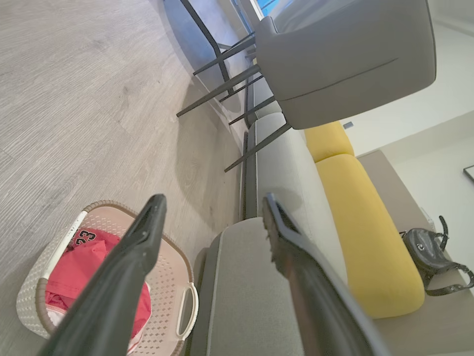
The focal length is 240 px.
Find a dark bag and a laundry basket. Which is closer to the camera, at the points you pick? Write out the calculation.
Dark bag: pixel (433, 265), depth ≈ 133.1 cm
Laundry basket: pixel (106, 216), depth ≈ 47.9 cm
Comparison: 47.9 < 133.1
Closer: laundry basket
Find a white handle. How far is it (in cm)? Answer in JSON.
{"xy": [183, 335], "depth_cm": 45.6}
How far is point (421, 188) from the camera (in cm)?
195.0
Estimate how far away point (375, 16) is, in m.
0.714
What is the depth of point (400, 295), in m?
1.245
